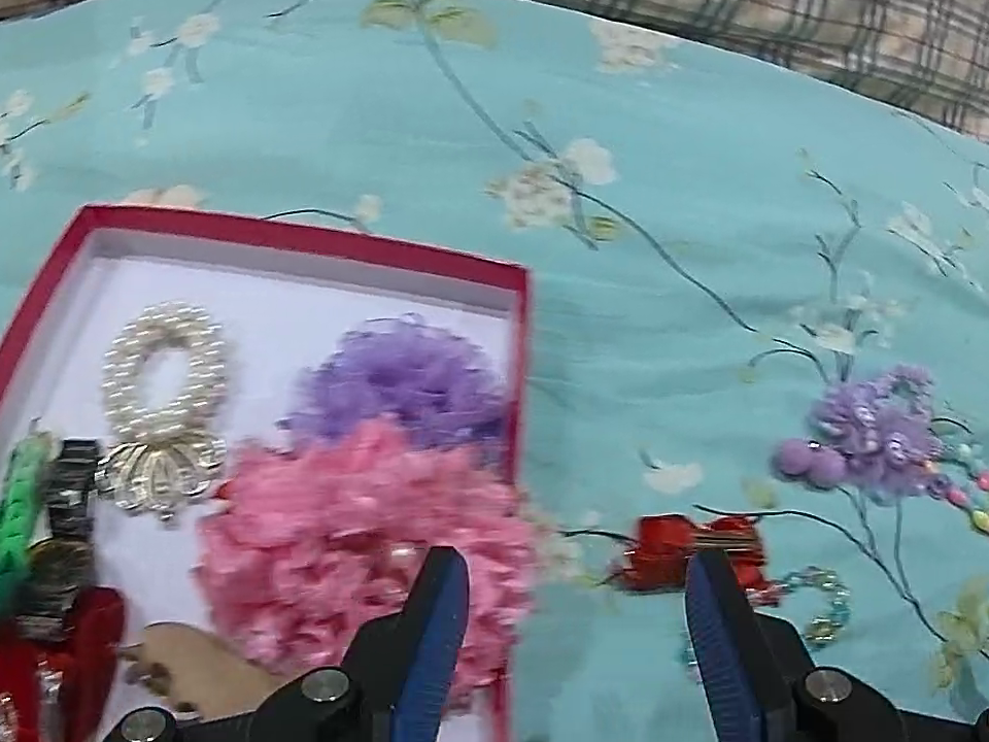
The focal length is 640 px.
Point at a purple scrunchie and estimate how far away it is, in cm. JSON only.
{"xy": [399, 384], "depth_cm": 20.9}
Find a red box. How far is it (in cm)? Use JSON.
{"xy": [39, 301], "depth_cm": 18.9}
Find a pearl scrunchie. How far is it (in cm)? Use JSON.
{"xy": [165, 365], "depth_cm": 21.5}
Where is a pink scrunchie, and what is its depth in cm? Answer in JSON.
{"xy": [360, 549], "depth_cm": 15.7}
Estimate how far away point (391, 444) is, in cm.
16.8
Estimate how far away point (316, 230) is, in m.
0.24
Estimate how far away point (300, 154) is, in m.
0.27
